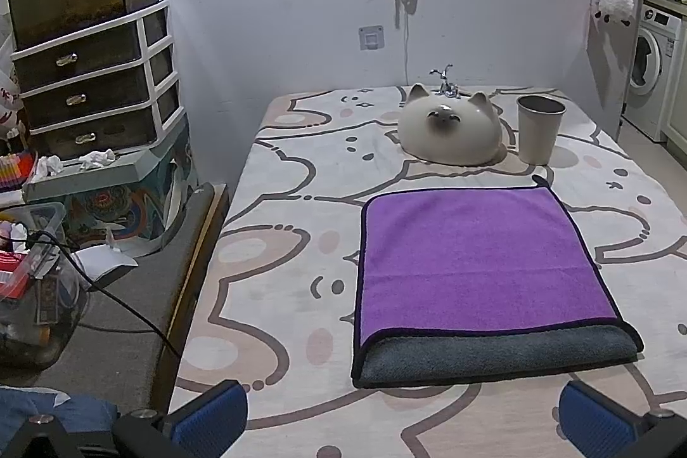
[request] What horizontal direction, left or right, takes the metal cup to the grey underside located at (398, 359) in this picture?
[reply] left
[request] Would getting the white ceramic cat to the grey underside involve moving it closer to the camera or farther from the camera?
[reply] closer
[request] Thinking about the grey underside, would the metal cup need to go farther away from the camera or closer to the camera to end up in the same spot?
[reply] closer
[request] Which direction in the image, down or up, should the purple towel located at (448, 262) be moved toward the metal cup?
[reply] up
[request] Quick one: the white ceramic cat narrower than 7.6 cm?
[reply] No
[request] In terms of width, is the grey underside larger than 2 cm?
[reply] Yes
